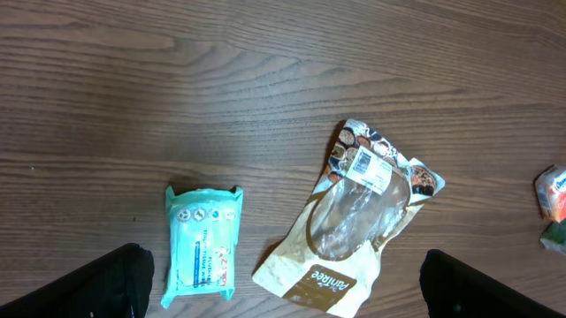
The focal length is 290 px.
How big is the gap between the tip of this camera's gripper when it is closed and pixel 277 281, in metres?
0.265

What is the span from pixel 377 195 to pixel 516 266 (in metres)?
0.341

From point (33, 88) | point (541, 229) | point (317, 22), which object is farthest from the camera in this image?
point (541, 229)

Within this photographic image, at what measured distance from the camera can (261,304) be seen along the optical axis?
0.349 metres

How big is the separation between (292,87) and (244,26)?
8.1 cm

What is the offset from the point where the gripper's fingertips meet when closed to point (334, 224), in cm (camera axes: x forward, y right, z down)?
(22.3, 5.7, 3.8)

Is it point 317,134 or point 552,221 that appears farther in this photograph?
point 552,221

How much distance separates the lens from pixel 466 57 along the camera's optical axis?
0.380 meters

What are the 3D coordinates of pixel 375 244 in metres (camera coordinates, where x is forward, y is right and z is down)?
(0.357, 0.114, 0.105)

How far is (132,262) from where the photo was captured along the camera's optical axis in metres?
0.088

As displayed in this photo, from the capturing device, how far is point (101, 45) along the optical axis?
26.4 centimetres

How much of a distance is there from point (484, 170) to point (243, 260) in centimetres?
36.6

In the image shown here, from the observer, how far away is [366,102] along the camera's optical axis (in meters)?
0.348

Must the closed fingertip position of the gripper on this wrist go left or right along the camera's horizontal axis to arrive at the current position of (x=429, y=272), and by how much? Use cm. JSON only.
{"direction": "right", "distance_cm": 4.7}

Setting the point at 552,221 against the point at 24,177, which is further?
the point at 552,221

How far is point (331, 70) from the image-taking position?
0.329 m

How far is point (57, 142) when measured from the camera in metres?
0.265

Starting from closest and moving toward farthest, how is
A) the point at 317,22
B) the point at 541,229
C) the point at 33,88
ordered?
1. the point at 33,88
2. the point at 317,22
3. the point at 541,229

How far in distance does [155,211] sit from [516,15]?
530 mm

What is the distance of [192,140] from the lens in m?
0.298

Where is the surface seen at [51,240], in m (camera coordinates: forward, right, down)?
(0.276, -0.226, 0.079)

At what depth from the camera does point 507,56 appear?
39.9 cm

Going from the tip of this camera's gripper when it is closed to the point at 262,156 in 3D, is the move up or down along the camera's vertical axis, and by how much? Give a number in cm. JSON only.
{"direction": "up", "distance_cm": 3.7}

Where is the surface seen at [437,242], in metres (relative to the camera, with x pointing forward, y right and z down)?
(0.414, 0.222, 0.120)

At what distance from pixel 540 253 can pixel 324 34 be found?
51.7cm

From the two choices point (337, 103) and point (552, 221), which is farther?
point (552, 221)

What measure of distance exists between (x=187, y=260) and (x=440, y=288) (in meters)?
0.257
